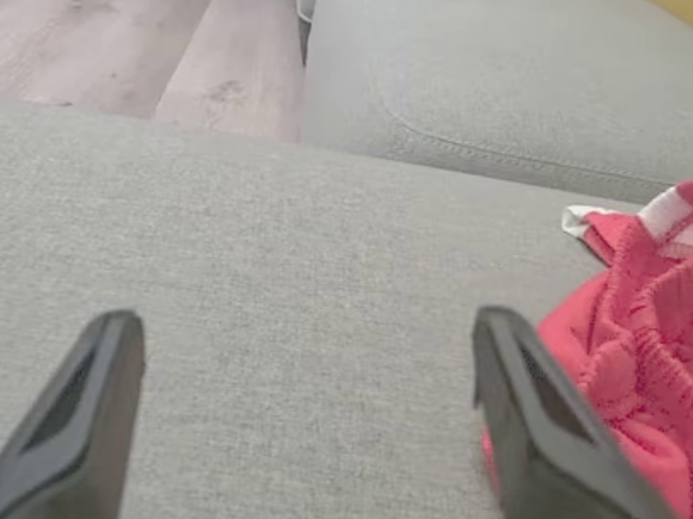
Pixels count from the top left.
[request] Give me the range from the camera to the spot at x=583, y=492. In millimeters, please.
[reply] Depth: 77 mm.
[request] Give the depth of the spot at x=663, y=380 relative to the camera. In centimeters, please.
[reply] I'd estimate 25.5 cm.
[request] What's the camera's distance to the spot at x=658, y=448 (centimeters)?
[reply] That's 24.6 cm.
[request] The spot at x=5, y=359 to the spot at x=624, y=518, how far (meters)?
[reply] Just about 0.220 m.
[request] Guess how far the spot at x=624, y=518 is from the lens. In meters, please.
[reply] 0.074 m or so.
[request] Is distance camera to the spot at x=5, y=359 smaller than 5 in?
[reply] no
